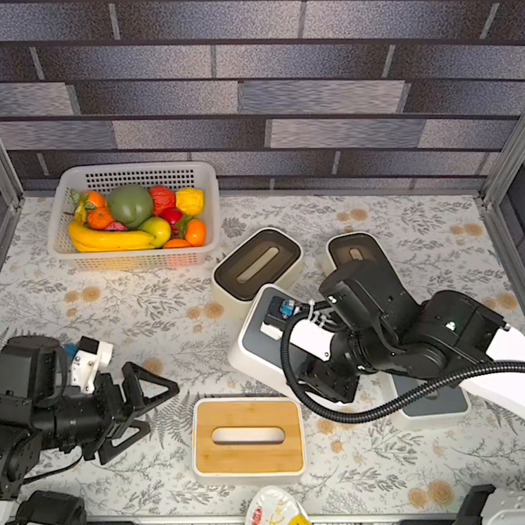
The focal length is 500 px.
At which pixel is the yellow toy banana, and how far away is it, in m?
(84, 240), 1.020 m
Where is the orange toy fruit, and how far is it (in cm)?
(195, 231), 108.5 cm
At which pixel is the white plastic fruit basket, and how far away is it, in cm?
(106, 215), 110.0 cm
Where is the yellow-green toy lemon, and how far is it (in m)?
(157, 226), 1.061 m
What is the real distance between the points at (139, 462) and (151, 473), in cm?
2.7
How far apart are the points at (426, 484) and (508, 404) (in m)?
0.436
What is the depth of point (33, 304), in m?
1.037
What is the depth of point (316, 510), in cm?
79.3
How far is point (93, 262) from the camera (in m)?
1.030
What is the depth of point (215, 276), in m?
0.997
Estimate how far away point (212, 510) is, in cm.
79.2
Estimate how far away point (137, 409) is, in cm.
57.5
